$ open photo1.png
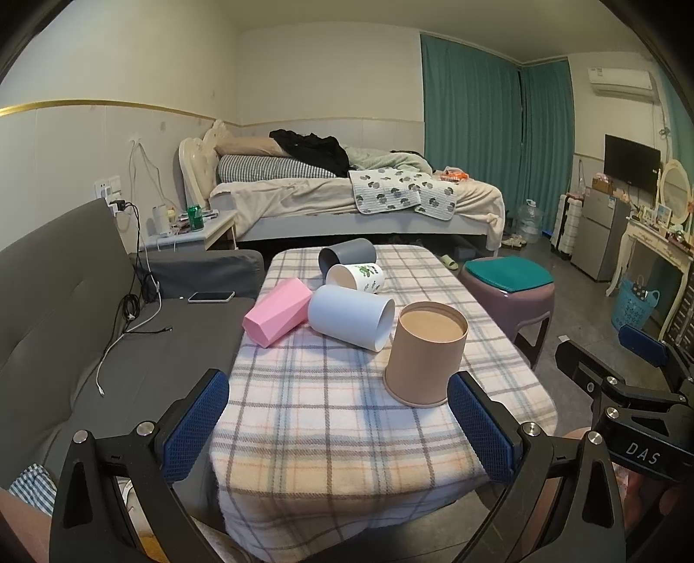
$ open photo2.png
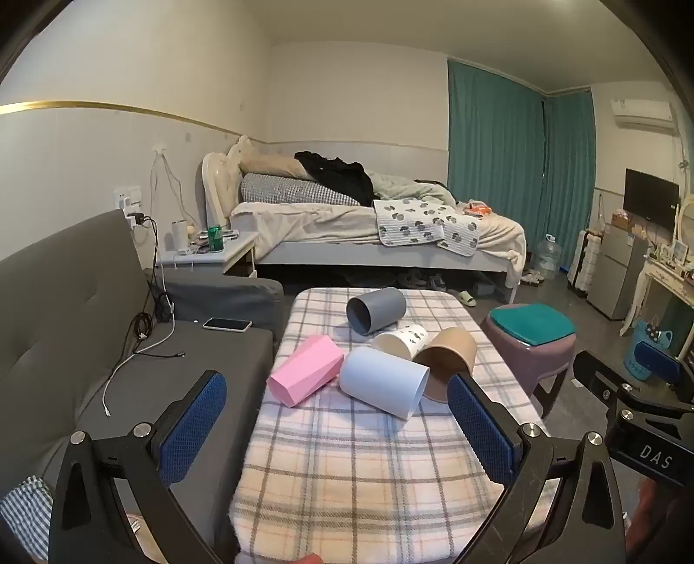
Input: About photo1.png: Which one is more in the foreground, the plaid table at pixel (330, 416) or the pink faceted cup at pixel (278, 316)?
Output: Pretty sure it's the plaid table.
